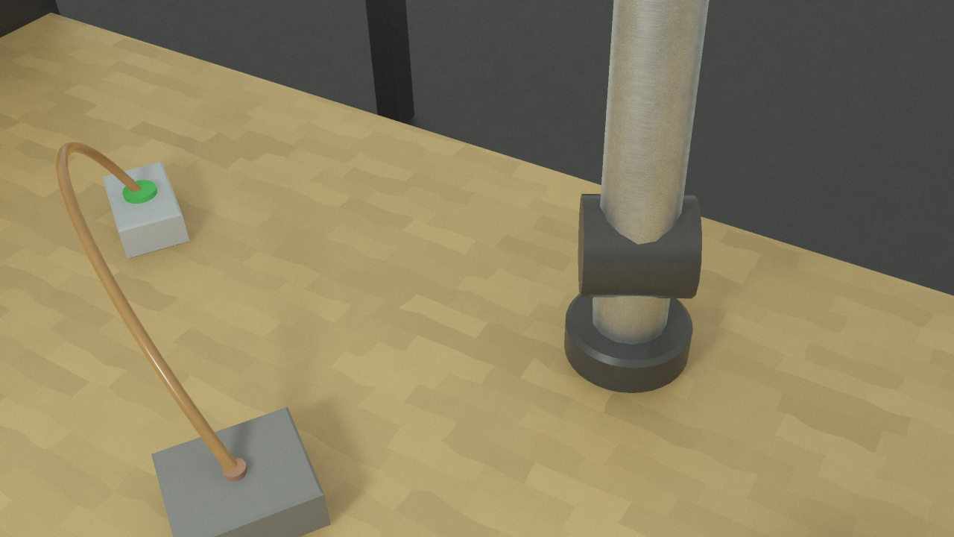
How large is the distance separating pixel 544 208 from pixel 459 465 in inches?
12.00

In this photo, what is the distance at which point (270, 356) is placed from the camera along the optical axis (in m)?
0.77

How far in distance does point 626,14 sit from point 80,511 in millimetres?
484

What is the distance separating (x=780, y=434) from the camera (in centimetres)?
69.5

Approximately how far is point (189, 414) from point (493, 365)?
0.778 ft

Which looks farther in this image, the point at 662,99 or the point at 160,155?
the point at 160,155

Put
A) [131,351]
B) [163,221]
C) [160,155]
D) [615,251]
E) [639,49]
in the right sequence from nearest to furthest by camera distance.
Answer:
[639,49] < [615,251] < [131,351] < [163,221] < [160,155]

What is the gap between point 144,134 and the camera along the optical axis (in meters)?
1.02

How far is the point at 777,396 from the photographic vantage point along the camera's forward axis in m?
0.72

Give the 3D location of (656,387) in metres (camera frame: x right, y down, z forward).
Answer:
(0.134, 0.089, 0.724)

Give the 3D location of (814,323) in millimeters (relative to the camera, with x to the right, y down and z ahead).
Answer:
(272, 44, 780)

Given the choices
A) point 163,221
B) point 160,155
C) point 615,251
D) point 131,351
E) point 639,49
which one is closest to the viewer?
point 639,49

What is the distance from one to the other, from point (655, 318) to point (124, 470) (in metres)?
0.39

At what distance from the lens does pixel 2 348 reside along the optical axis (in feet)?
2.56

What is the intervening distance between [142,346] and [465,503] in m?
0.24

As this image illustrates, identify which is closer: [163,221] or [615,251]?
[615,251]

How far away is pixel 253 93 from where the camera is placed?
1.08 m

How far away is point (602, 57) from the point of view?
2.67 metres

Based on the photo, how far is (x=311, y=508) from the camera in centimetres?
62.5

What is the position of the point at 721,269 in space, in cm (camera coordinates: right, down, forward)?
(20.9, 0.1, 83.2)

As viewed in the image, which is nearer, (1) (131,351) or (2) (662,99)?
(2) (662,99)

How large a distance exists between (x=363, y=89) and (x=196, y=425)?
203.4 centimetres

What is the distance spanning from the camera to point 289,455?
0.65 metres
